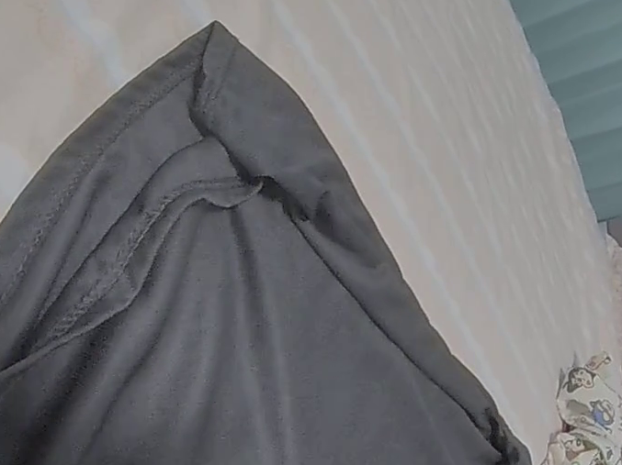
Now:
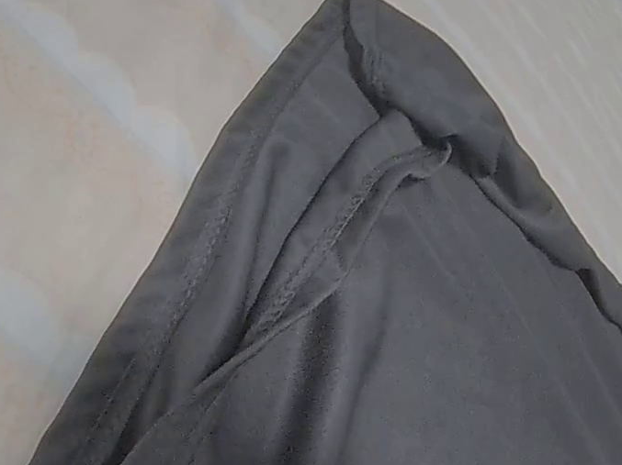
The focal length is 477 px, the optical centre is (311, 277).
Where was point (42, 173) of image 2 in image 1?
out of view
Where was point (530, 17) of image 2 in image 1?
[430, 101]
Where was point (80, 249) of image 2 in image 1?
out of view
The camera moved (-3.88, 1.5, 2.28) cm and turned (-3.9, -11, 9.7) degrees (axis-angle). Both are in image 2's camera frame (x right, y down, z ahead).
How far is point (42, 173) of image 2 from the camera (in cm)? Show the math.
Same point in image 1: out of view, so can't triangulate
Estimated depth ≈ 13.1 cm
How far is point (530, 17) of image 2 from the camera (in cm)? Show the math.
Same point in image 1: (430, 101)
Lens distortion: too large to triangulate
Estimated depth ≈ 40.5 cm
